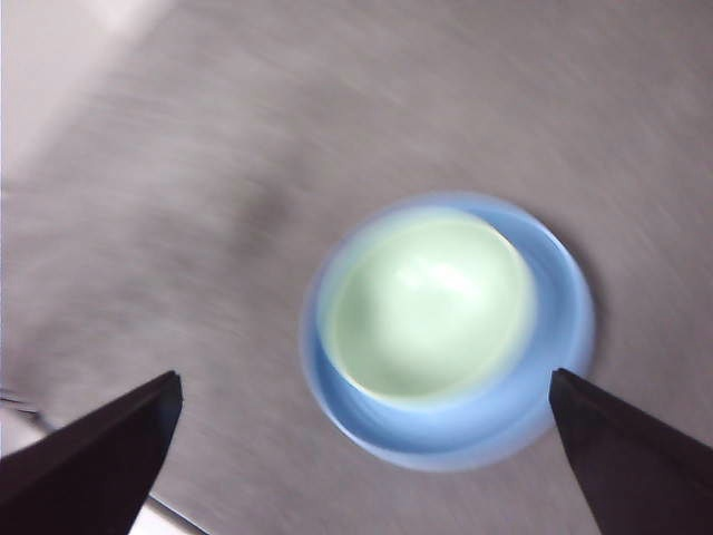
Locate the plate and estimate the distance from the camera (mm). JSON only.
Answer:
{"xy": [501, 398], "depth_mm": 336}

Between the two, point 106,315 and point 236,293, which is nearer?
point 236,293

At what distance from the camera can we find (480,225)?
348mm

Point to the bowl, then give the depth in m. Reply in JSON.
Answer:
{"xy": [429, 307], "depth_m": 0.383}

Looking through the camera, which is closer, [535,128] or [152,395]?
[152,395]

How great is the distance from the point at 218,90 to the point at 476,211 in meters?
0.386

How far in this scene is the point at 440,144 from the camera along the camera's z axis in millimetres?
448

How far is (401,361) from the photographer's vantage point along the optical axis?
372mm

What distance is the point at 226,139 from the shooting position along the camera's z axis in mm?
566

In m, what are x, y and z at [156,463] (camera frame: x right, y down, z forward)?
(-0.046, 0.044, 0.112)

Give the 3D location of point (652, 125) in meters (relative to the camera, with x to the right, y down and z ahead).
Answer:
(0.216, -0.106, 0.380)

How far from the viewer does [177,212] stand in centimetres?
54.4

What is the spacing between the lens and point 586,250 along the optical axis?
0.360 metres

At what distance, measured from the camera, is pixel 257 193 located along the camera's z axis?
0.510 m

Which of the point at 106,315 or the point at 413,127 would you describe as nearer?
the point at 413,127

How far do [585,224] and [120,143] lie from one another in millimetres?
560

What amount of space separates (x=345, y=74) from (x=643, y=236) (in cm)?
34.0

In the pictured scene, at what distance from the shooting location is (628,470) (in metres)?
0.091

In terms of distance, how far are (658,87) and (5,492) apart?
0.457m
